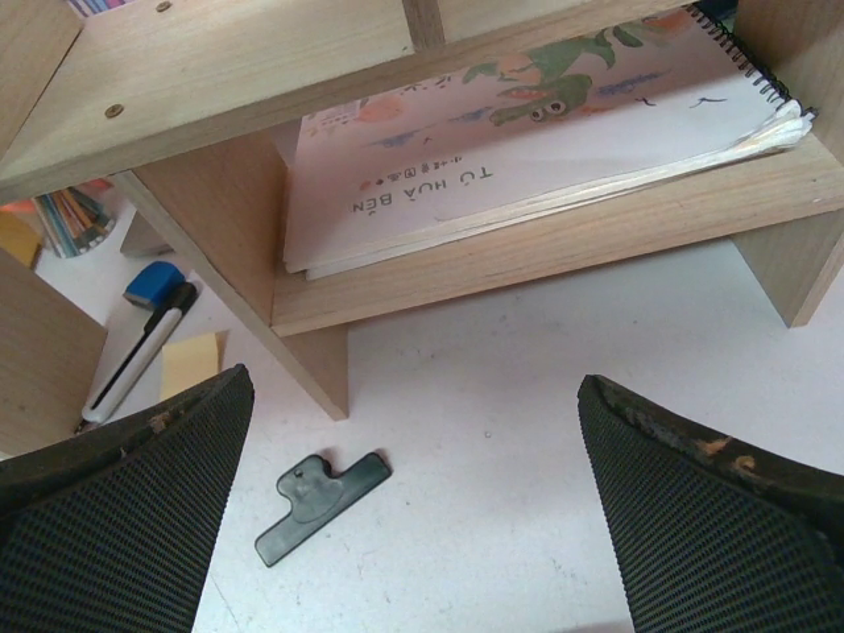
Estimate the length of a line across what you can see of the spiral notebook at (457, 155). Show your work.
True size: about 28.2 cm
Edges: (288, 203), (763, 69)
Apparent size = sqrt((763 - 288)^2 + (203 - 69)^2) = 494 px
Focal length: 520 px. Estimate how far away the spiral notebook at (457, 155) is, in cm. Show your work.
Depth = focal length * true size / apparent size = 520 * 28.2 / 494 = 29.7 cm
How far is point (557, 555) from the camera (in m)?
0.31
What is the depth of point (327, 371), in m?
0.37
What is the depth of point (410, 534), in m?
0.33
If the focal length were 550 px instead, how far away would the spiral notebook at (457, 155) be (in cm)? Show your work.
Depth = focal length * true size / apparent size = 550 * 28.2 / 494 = 31.4 cm
